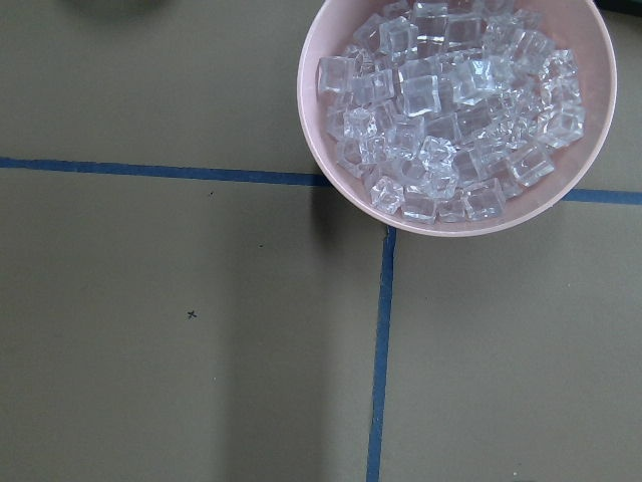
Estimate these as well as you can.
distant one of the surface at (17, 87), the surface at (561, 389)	surface at (17, 87)
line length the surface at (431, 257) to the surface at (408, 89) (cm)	14
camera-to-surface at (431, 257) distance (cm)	39
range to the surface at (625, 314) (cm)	37
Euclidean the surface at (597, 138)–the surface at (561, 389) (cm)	20
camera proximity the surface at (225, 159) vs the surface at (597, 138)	surface at (597, 138)
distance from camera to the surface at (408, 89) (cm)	34
